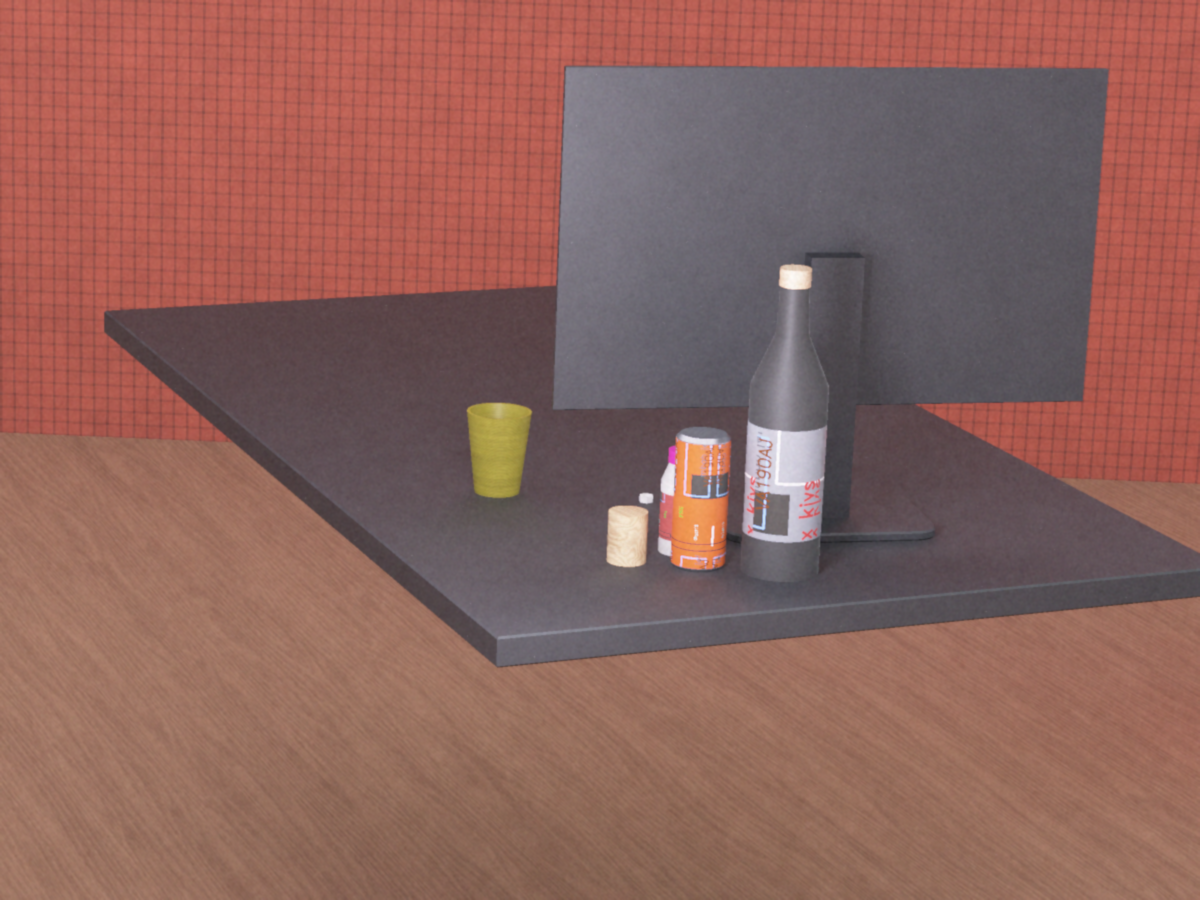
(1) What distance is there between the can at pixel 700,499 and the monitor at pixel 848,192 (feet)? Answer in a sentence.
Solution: The 3D distance between the can at pixel 700,499 and the monitor at pixel 848,192 comes to 1.2 ft.
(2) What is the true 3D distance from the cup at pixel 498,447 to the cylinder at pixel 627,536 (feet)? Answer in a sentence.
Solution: The segment joining the cup at pixel 498,447 and the cylinder at pixel 627,536 has a length of 0.8 ft.
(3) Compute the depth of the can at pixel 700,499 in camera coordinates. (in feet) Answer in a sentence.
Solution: The can at pixel 700,499 lies at roughly 11.1 ft from the camera.
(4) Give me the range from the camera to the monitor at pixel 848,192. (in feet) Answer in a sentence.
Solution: The distance from the camera to the monitor at pixel 848,192 comes out to 11.5 ft.
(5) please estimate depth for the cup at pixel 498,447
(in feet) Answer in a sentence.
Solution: From where the picture was taken, the cup at pixel 498,447 is about 11.8 ft away.
